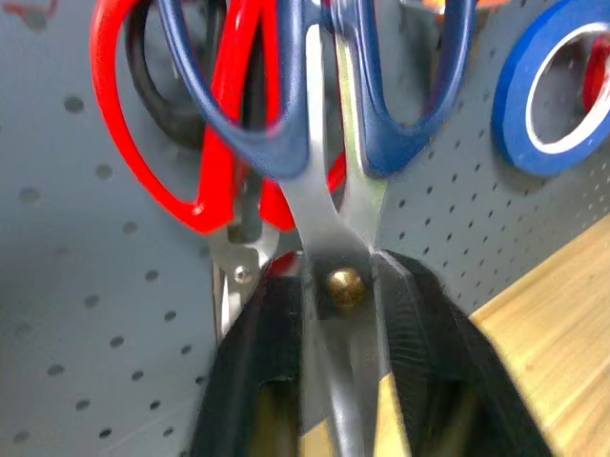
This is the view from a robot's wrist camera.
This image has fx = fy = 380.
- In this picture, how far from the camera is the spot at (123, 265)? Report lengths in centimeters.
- 15.5 cm.
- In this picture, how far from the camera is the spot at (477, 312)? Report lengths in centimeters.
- 34.4 cm.
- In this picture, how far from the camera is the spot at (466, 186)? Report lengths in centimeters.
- 25.7 cm.
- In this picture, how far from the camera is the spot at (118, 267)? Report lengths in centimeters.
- 15.4 cm.
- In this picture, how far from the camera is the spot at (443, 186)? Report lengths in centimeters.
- 24.4 cm.
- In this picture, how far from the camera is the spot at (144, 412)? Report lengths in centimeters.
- 19.6 cm.
